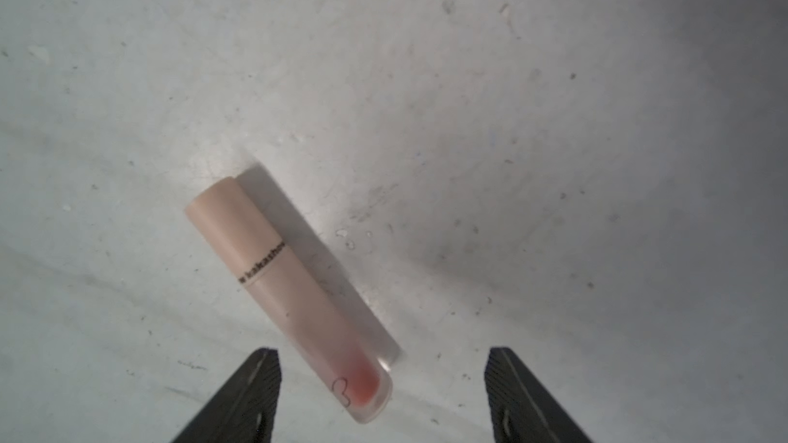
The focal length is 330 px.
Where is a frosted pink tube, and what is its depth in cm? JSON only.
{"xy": [222, 213], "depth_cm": 10.8}
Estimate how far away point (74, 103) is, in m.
0.119
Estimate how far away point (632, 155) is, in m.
0.101
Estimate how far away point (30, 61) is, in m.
0.118
